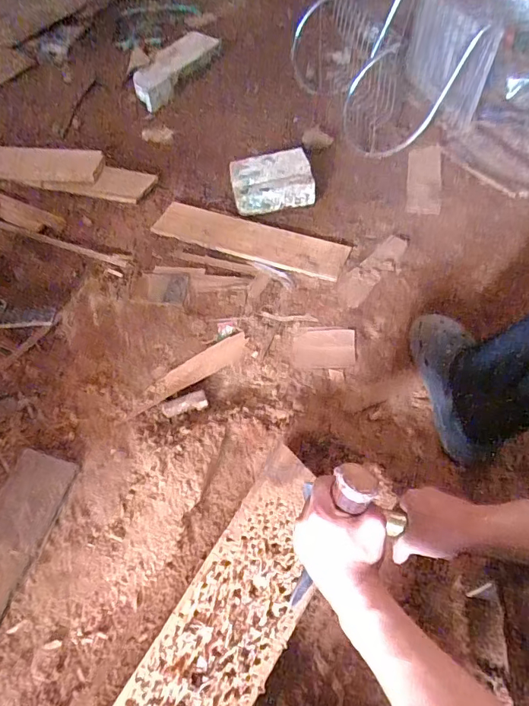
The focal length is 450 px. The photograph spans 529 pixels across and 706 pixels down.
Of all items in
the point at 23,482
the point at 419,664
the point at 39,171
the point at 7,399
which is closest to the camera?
the point at 419,664

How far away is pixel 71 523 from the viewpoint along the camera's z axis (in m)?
0.600

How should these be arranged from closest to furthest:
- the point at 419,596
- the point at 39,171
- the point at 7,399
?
the point at 419,596 < the point at 7,399 < the point at 39,171

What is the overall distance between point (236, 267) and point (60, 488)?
49.9 cm

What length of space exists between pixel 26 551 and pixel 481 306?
86.0 centimetres

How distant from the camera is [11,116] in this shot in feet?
4.245

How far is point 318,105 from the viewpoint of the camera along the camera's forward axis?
1138 mm

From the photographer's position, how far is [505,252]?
921mm

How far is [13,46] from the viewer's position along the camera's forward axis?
1.419 m

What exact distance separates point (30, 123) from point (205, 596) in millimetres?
1329

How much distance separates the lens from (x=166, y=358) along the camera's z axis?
786 mm

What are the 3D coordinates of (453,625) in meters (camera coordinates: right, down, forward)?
(0.233, 0.336, 0.554)

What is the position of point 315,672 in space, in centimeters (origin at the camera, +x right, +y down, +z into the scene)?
(5.9, 36.5, 51.5)

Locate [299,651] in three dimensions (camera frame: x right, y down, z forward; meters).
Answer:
(0.041, 0.354, 0.533)

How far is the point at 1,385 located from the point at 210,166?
0.674 m

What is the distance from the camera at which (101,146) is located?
1.204 meters

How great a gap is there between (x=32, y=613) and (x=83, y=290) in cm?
56.1

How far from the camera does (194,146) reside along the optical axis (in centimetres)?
110.1

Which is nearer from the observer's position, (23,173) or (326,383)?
(326,383)

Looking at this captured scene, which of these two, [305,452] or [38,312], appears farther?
[38,312]

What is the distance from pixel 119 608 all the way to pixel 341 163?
0.952m

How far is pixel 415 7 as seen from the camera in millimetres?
1033
